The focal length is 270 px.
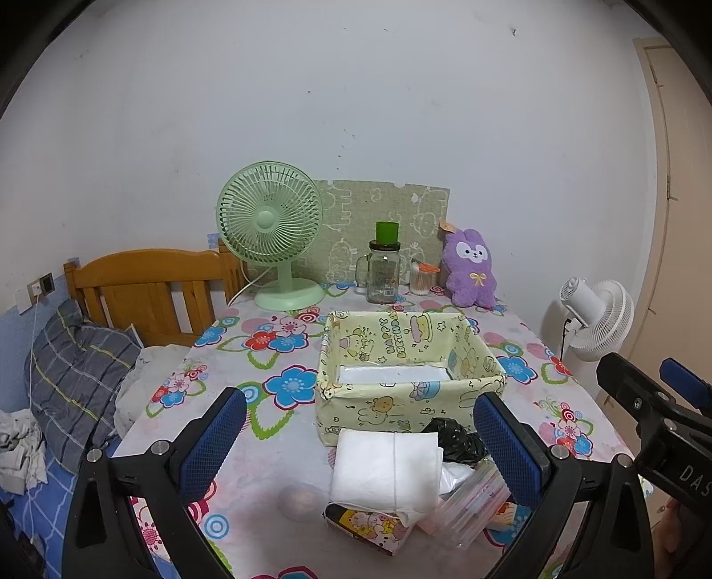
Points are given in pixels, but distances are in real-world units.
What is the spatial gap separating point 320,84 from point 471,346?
2.336ft

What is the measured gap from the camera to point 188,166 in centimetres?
60.1

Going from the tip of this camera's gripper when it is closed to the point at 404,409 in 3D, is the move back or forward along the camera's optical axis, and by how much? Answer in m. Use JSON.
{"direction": "forward", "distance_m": 0.123}

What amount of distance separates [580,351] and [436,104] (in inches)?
33.24

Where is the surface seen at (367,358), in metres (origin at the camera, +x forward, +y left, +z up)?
(0.397, -0.013, -0.069)

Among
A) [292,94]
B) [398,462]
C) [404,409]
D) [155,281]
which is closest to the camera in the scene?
[398,462]

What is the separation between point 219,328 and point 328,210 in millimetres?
405

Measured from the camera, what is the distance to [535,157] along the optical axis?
60.7 cm

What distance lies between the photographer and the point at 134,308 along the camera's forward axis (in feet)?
2.463

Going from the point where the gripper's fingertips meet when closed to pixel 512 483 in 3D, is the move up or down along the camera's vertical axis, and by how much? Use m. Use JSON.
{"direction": "down", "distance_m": 0.021}

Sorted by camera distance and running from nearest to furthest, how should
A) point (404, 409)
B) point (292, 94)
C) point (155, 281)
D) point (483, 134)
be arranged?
point (404, 409) → point (292, 94) → point (483, 134) → point (155, 281)

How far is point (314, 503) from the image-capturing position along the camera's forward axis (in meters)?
0.217

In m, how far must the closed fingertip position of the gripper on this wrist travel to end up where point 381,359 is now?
0.272

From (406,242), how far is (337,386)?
0.577m

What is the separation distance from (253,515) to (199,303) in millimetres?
720

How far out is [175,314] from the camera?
79.1 cm

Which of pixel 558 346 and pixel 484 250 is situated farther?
pixel 558 346

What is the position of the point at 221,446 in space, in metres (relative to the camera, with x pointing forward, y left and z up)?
(0.081, 0.049, -0.048)

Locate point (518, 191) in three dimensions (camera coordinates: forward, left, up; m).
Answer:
(0.658, -0.476, 0.357)

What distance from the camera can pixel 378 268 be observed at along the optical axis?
62.1 cm

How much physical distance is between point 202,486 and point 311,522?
195 mm

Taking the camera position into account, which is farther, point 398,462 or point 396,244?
point 396,244

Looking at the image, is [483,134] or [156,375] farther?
[483,134]

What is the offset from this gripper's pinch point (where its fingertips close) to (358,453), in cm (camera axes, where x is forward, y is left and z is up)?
(7.4, 0.0, -8.2)

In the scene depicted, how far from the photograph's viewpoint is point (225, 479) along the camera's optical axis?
228 mm

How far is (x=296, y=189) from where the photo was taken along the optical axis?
465 mm

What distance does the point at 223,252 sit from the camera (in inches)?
26.85
